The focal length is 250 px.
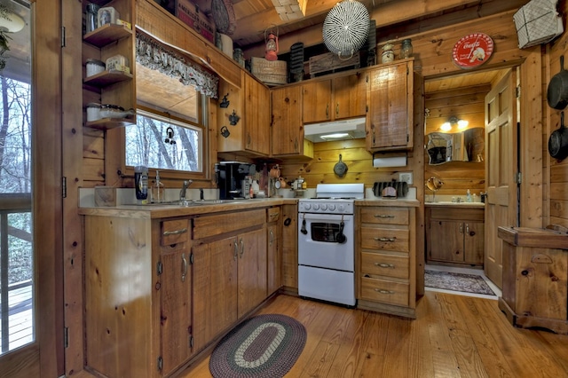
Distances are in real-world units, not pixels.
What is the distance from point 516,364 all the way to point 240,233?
190 centimetres

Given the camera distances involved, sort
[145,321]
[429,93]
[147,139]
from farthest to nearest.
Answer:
1. [429,93]
2. [147,139]
3. [145,321]

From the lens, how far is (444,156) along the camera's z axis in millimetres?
3805

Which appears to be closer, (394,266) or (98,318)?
(98,318)

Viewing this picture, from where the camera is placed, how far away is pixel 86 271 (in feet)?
4.81

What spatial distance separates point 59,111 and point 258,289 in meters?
1.79

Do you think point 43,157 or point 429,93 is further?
point 429,93

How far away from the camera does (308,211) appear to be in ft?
7.82

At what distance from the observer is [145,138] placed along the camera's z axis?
6.25 feet

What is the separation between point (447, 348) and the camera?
5.45 ft

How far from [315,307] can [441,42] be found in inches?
110

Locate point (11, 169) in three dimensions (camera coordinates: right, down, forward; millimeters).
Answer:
(-1390, -97, 1271)

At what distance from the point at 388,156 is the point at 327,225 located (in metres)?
1.01

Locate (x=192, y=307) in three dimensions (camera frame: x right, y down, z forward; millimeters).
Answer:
(-530, 683, 1438)

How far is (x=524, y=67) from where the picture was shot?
222 cm

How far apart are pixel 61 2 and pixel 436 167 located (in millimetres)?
4438

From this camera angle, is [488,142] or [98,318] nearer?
[98,318]

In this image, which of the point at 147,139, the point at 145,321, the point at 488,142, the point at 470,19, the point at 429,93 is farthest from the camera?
the point at 429,93

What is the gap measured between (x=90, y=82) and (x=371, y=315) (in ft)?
8.68

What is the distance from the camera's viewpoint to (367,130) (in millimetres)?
2486

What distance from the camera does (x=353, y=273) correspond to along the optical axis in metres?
2.21

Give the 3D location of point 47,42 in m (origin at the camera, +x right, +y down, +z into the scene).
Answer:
(-1.28, -0.80, 1.35)

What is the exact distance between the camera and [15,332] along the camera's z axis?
1297 millimetres
